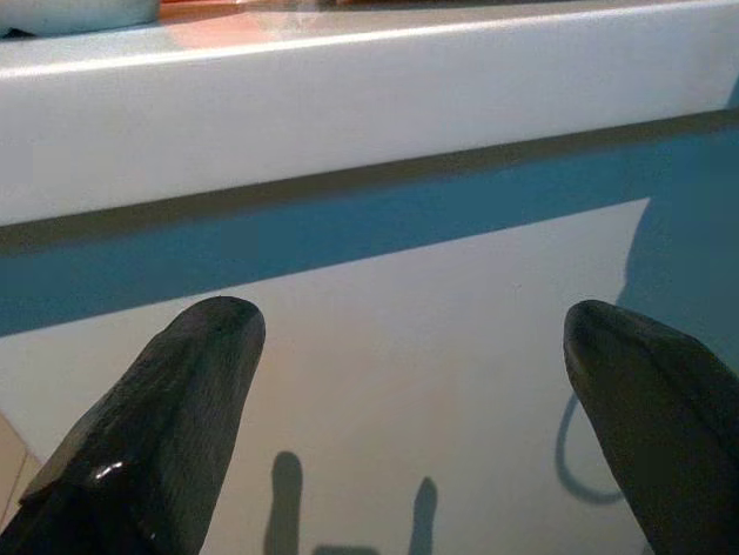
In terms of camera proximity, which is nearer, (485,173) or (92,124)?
(92,124)

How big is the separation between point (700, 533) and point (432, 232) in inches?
5.12

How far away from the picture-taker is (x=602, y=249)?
216 mm

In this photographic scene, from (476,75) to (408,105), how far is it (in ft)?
0.070

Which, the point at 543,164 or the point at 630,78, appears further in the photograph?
the point at 543,164

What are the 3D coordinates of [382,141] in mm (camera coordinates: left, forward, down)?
(-4, 136, -39)

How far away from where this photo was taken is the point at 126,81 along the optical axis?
0.111m

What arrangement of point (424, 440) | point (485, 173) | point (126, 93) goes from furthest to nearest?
point (424, 440), point (485, 173), point (126, 93)

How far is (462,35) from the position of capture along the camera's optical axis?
128mm

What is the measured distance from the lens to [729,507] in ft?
0.198

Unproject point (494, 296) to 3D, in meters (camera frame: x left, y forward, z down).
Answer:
(-0.055, 0.213, 0.009)

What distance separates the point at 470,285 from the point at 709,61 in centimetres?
11.2

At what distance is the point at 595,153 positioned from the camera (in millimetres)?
182

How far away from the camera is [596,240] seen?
0.212 meters

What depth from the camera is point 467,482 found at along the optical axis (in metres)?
0.301

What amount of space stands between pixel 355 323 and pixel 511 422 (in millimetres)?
133

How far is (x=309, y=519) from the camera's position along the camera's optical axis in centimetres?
27.3

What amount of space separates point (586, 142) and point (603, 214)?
39 millimetres

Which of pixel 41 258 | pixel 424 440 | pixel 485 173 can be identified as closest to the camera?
pixel 41 258

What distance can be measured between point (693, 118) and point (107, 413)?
0.216 metres

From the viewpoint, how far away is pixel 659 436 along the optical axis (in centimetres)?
7.1

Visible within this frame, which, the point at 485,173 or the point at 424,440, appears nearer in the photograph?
the point at 485,173

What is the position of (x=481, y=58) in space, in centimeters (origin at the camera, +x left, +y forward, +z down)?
(-3.1, 13.2, -6.1)
